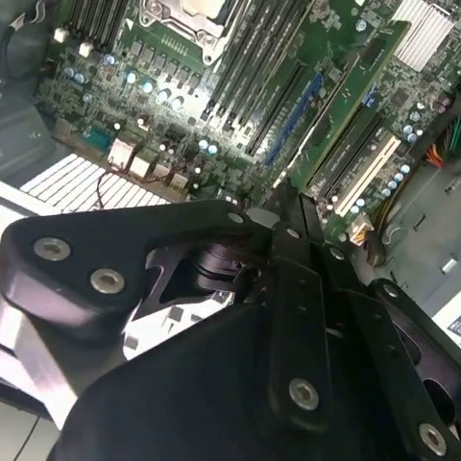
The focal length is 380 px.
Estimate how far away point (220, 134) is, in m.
0.342
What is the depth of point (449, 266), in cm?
25.7
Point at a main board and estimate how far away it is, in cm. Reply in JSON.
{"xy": [222, 98], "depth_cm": 32.7}
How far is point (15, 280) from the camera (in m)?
0.068
